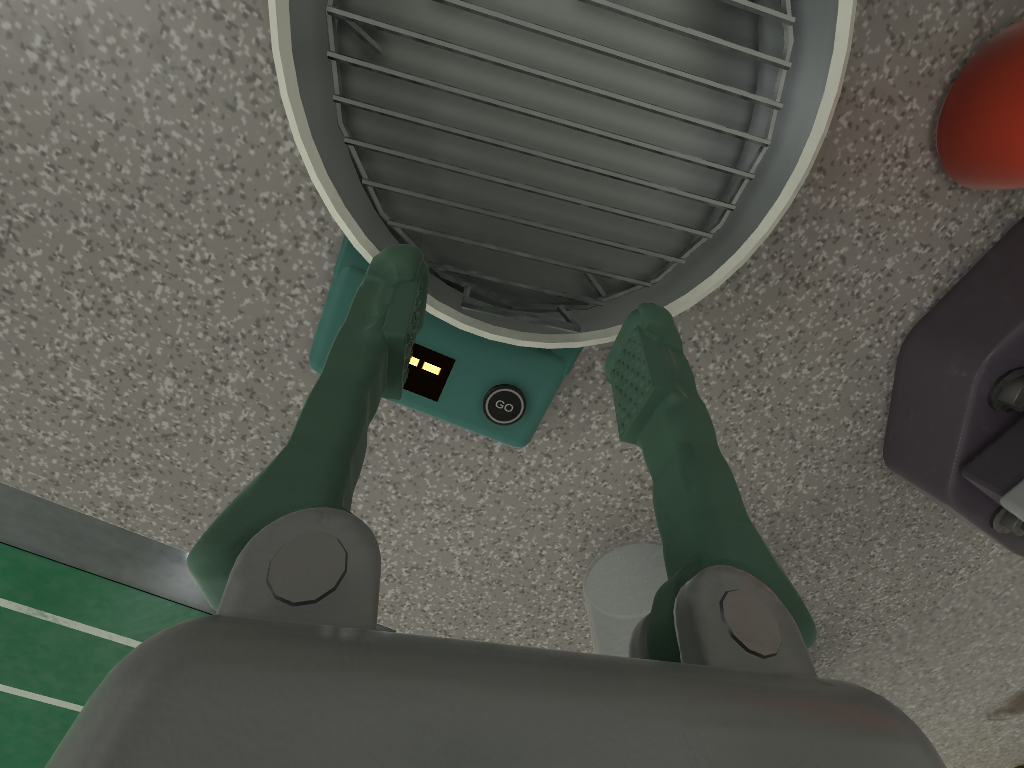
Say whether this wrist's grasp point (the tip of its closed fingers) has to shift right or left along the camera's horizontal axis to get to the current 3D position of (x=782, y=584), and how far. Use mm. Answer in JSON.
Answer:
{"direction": "right", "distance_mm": 43}

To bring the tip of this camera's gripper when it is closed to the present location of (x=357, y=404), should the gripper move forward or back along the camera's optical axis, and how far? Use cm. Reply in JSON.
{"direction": "back", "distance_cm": 5.5}

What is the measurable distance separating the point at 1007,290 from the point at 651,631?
0.975ft

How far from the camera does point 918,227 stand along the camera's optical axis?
0.761 ft

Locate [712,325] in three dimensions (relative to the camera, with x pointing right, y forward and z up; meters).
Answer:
(0.119, 0.246, 0.035)

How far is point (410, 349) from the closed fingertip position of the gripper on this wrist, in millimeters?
42

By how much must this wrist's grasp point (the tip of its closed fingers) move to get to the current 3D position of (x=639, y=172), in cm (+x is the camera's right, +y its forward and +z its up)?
(5.4, 5.3, 7.5)

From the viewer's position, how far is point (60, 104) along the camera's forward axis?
0.188m

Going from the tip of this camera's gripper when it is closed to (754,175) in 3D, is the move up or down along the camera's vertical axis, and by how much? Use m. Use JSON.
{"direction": "up", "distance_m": 0.059}

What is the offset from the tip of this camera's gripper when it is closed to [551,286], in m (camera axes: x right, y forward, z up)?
(0.016, 0.070, 0.027)

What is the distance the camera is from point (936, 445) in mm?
247

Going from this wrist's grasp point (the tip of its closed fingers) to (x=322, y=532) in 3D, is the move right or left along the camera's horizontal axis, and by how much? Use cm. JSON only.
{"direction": "left", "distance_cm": 3.0}

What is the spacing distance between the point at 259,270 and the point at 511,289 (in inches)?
5.33

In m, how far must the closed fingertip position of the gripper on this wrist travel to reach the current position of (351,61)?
0.105

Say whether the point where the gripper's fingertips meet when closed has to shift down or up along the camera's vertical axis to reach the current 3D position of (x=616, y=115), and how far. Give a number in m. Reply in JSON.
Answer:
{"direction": "up", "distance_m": 0.095}

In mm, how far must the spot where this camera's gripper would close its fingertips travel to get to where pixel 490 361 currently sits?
67

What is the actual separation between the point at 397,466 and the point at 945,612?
1.569 feet

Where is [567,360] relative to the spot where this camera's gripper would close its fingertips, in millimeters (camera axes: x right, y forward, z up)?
(23, 68, -10)

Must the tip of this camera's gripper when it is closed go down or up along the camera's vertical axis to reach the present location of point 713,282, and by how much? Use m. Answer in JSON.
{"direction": "up", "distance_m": 0.019}

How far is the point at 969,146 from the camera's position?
0.198m
